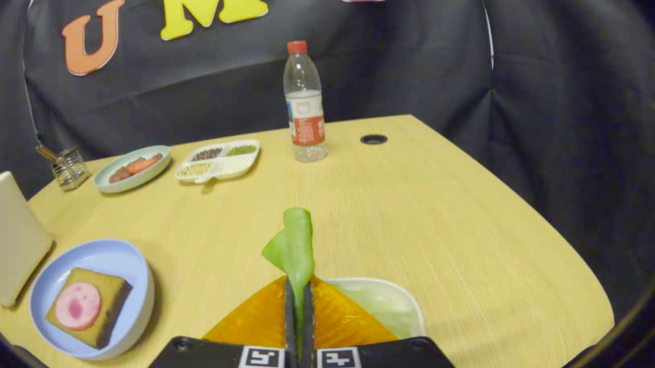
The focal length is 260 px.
Depth comparison of the tray seen at (386, 301) and the point at (399, 34): the farther is the point at (399, 34).
Between the point at (426, 7) and the point at (111, 282), the one more in the foreground is the point at (111, 282).
The depth at the point at (338, 193) is 0.367 metres.
Relative to the camera, the point at (169, 155) sits at a depth of 0.514 metres.
The point at (232, 260) sits 0.265 metres from the camera.
The distance from the camera to the point at (462, 125) is 0.815 metres.
The 3D distance between the tray seen at (386, 301) and the point at (169, 155) comes to 0.559 metres.
